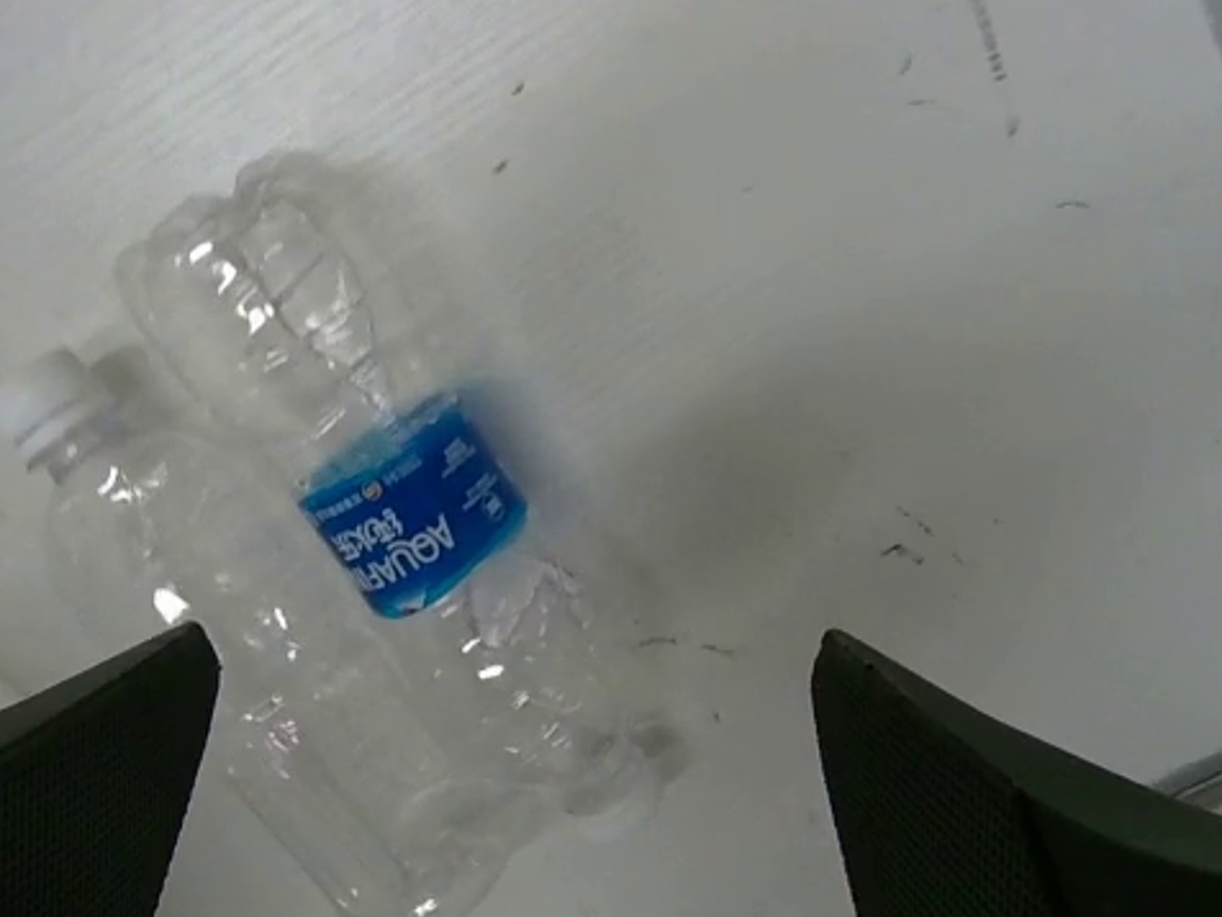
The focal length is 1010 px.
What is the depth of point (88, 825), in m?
0.11
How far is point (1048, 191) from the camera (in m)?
0.29
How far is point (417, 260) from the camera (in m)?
0.30
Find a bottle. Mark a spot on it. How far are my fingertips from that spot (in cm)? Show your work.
Where the fingertips would meet: at (510, 644), depth ~ 14.9 cm
Bottle: at (168, 530), depth ~ 32.9 cm
Forward = object depth - fingertip depth = 32.9 - 14.9 = 18.0 cm
Right of the fingertips ~ -12.0 cm
Down from the fingertips ~ -1.7 cm
Distance = sqrt(forward**2 + right**2 + down**2) = sqrt(18.0**2 + (-12.0)**2 + (-1.7)**2) = 21.7 cm
